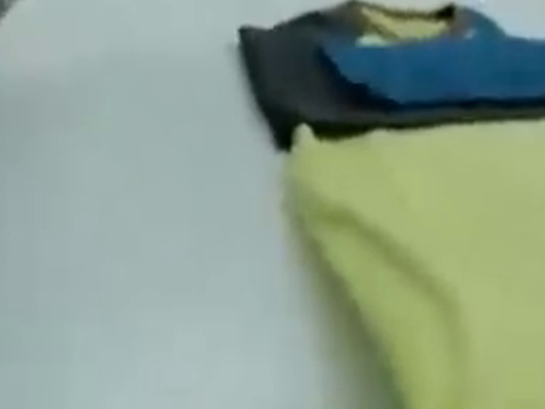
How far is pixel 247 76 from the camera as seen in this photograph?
1.179 feet

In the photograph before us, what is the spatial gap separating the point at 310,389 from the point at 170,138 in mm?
194

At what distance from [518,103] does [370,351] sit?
0.25 metres

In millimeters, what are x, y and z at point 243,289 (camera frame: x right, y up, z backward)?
(-16, -43, -229)

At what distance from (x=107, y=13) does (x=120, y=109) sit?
0.656 feet

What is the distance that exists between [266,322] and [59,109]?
0.25 meters

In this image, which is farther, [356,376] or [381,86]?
[381,86]

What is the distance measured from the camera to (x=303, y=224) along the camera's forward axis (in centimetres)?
25.3

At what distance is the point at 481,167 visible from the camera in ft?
0.88

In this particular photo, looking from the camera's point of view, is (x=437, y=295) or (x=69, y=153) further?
(x=69, y=153)

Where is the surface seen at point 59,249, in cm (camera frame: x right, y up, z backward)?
(-13.1, -2.3, -24.7)

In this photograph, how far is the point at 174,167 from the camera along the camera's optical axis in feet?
0.94

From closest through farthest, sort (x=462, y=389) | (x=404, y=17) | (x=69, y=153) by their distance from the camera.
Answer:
(x=462, y=389) → (x=69, y=153) → (x=404, y=17)

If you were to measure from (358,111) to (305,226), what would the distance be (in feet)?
0.35

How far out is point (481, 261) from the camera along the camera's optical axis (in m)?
0.22

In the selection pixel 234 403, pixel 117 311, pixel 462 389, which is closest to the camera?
pixel 462 389

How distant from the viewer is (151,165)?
0.29m

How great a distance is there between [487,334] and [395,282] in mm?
51

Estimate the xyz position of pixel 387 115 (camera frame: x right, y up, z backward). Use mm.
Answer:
(80, 64, -307)

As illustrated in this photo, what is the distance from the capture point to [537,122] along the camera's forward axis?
0.31m

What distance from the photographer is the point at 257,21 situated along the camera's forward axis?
1.411ft

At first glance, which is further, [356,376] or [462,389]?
[356,376]

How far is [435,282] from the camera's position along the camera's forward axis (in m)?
0.20
